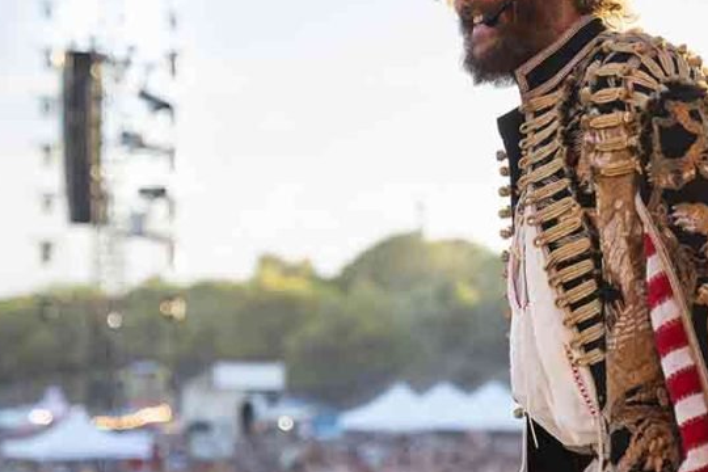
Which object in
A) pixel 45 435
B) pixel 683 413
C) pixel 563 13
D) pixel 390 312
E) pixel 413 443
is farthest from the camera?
pixel 390 312

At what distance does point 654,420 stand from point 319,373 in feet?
243

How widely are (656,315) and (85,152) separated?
24.0 meters

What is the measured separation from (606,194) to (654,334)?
0.22 metres

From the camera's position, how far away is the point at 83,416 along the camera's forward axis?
3021 centimetres

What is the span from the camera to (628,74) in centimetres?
259

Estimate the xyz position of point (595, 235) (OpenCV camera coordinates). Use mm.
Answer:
(356, -1, 2619)

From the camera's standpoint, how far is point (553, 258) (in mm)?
2656

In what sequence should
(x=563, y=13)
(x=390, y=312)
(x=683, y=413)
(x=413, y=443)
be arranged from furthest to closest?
(x=390, y=312) → (x=413, y=443) → (x=563, y=13) → (x=683, y=413)

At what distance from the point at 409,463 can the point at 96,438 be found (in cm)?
596

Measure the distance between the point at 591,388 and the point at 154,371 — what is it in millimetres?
55356

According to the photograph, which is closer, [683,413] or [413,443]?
[683,413]

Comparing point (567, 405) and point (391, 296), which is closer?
point (567, 405)

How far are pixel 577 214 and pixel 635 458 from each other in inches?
15.1

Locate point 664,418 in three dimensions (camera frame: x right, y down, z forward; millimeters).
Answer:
(437, 258, 2497)

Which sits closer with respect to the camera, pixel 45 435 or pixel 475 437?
pixel 45 435

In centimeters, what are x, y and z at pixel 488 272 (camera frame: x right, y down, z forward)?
(594, 159, 7883)

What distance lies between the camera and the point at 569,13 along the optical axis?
2.87 m

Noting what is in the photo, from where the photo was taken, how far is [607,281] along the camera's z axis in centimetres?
256

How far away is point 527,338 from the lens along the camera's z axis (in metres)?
2.80

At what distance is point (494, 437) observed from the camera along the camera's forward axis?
139 ft

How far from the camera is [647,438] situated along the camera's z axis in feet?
8.15

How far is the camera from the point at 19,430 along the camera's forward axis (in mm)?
59012
